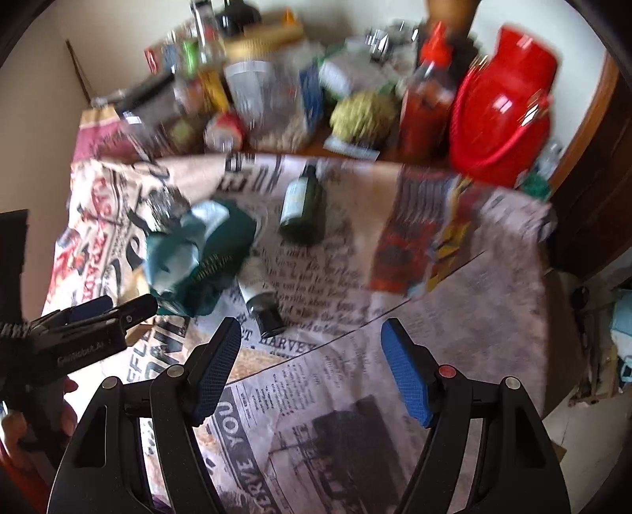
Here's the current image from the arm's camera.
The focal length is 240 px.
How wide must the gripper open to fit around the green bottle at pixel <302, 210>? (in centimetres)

3.7cm or so.

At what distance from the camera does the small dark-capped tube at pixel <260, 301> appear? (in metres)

Close to 0.188m.

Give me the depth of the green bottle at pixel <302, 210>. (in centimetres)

19.9cm from the camera.

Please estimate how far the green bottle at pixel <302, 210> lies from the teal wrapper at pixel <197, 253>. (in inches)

About 3.6in.

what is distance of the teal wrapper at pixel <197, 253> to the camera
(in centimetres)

17.8cm, roughly.

